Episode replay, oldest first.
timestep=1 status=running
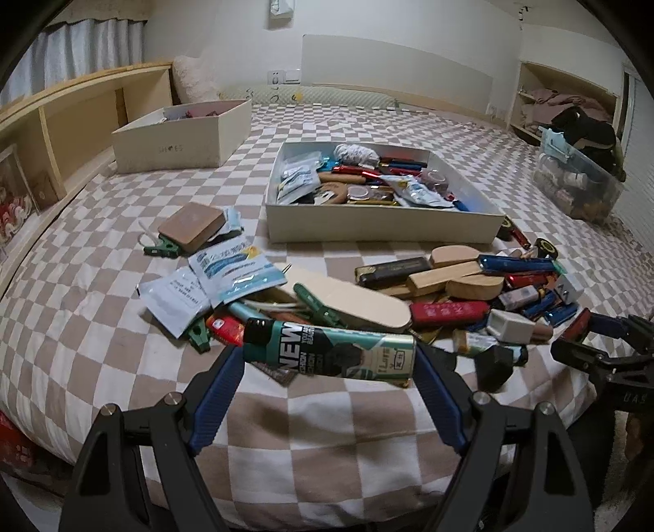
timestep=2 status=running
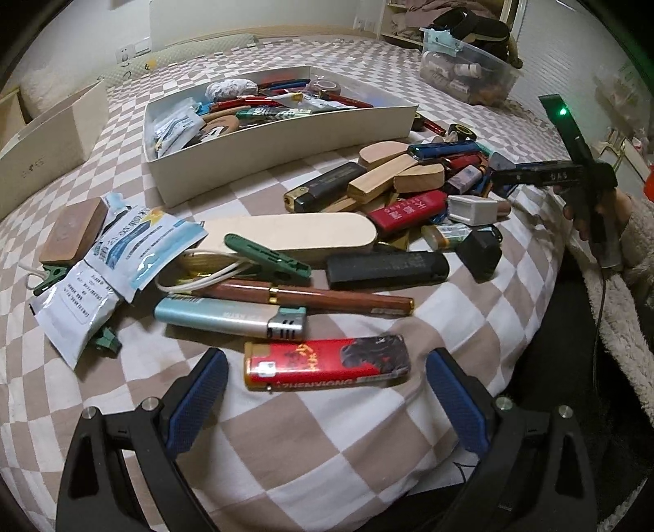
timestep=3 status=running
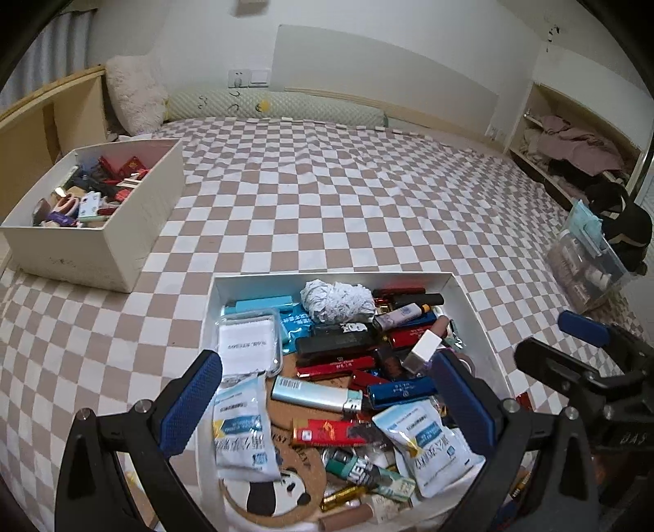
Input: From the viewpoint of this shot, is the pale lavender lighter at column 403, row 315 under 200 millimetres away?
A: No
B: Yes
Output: A
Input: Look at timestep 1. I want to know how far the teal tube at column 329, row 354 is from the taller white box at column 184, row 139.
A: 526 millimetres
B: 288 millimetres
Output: A
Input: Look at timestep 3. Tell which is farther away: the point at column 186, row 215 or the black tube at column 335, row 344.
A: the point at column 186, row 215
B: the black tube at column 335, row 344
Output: A
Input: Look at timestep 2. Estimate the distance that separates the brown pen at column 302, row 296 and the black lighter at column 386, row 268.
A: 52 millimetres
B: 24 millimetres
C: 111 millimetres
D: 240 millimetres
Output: A
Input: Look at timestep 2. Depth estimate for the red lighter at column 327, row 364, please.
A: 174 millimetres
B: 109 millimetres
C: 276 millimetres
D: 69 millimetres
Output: B
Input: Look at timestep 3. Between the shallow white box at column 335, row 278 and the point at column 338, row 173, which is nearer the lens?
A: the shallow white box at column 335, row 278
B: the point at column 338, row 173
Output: A
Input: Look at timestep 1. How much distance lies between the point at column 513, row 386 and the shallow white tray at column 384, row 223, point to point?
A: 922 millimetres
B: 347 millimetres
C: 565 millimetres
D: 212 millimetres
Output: D
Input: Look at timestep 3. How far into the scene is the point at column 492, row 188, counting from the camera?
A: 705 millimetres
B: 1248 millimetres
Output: A
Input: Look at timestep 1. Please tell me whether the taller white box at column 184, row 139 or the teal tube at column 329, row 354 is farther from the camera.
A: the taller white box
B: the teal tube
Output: A
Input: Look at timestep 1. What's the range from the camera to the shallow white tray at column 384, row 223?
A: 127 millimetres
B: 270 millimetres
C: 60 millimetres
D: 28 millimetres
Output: B
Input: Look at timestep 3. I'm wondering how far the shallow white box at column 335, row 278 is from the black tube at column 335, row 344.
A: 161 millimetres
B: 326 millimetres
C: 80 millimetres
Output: C
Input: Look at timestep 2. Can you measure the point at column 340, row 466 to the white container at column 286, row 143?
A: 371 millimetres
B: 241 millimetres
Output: B
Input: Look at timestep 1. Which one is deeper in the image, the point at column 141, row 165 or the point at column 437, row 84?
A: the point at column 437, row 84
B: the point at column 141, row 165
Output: A
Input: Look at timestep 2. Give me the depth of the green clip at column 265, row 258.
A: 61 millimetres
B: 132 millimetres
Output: B
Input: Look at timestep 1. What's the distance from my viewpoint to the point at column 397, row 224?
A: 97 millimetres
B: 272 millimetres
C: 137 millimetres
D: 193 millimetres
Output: B
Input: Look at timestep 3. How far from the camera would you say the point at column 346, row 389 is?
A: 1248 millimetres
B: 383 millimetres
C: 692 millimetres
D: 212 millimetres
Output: D
